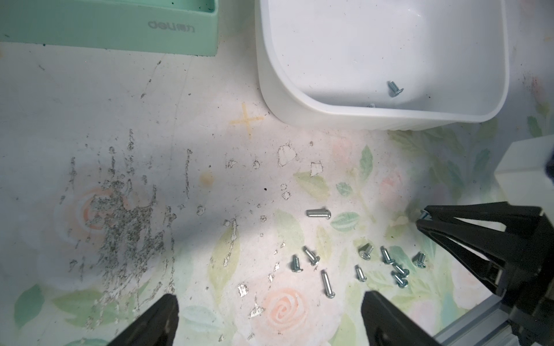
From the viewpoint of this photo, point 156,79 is 0.165 metres away.
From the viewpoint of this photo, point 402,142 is 0.236 metres away.
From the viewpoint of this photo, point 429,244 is 0.244 metres away.
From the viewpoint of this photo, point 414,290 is 0.236 metres away.
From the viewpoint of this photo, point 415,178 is 0.241 metres away.
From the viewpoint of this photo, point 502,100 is 0.184 metres away.
